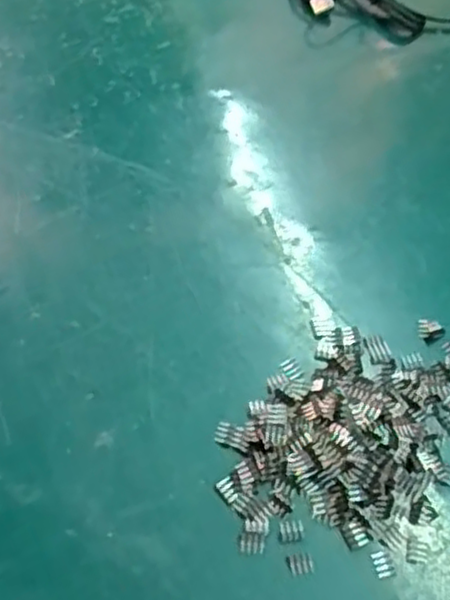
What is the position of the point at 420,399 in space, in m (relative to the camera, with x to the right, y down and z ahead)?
(0.086, 0.044, 0.315)

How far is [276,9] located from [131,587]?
14.34 inches

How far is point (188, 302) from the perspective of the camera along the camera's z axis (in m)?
0.34

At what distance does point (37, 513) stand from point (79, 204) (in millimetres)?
156

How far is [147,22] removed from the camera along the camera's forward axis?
17.18 inches

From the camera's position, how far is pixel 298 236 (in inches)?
14.24

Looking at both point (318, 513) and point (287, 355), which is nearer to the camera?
point (318, 513)

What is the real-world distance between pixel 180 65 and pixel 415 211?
0.531 ft

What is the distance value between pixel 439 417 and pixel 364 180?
0.454 ft

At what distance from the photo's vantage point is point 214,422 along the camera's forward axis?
307 millimetres

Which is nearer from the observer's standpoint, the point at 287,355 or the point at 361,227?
the point at 287,355

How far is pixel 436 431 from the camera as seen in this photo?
0.31m

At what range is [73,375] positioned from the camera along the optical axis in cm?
31.4

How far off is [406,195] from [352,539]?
187 mm

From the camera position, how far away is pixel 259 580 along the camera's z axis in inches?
10.95

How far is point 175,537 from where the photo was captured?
282 mm

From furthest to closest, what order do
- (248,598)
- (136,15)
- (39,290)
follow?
1. (136,15)
2. (39,290)
3. (248,598)

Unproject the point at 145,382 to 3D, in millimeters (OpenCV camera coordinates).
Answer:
(-36, 37, 315)

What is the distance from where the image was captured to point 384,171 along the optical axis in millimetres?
393

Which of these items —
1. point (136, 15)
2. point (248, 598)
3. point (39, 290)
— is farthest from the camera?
point (136, 15)

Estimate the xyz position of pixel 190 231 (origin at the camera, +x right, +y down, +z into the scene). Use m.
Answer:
(-0.018, -0.035, 0.360)

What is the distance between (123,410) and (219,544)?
70 millimetres

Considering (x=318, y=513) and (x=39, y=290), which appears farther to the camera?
(x=39, y=290)
